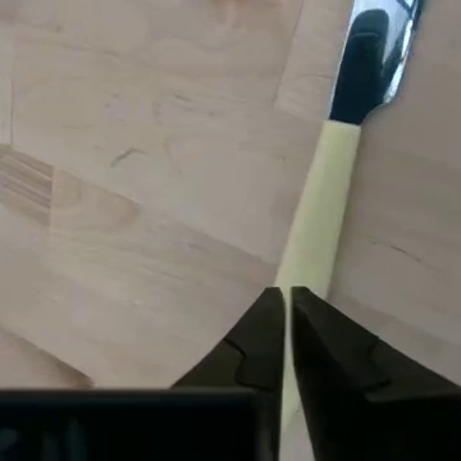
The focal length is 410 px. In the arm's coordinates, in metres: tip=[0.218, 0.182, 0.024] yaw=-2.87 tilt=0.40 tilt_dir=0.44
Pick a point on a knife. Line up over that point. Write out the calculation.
Knife: pixel (325, 192)
Where the gripper would land: (305, 266)
Gap right in the image ≈ 0.005 m
Gap up in the image ≈ 0.024 m
Image right, in the arm's axes = (cos(yaw), sin(yaw)) = (cos(-2.87), sin(-2.87)) = (-0.963, -0.268)
Image up, in the arm's axes = (-sin(yaw), cos(yaw)) = (0.268, -0.963)
Move = gap right · image right + gap up · image up = 0.005 · (-0.963, -0.268) + 0.024 · (0.268, -0.963) = (0.002, -0.024) m
New position = tip + move = (0.218, 0.182) + (0.002, -0.024) = (0.220, 0.158) m
Length of the move = √(0.002² + (-0.024)²) = 0.024 m
Lined up before the move (within 0.02 m)? 0.024 ≥ 0.02, so no
